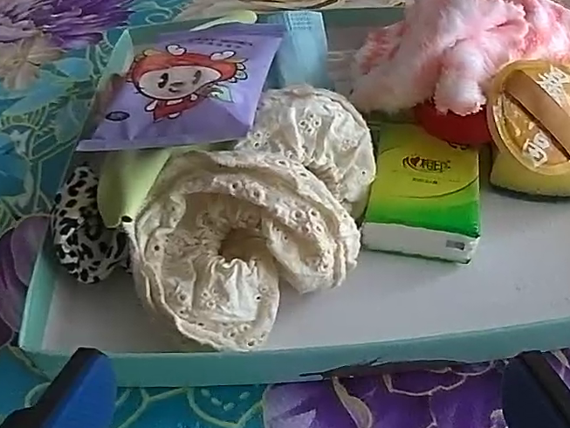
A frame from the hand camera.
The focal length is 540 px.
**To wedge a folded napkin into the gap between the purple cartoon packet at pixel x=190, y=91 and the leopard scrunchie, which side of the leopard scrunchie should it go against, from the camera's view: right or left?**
Right

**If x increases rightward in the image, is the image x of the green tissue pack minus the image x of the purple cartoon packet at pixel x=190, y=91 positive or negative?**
Positive

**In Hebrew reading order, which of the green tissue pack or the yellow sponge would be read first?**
The yellow sponge

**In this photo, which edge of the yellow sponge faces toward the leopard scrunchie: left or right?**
Left

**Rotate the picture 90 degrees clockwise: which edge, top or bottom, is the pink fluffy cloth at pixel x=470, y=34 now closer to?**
Bottom

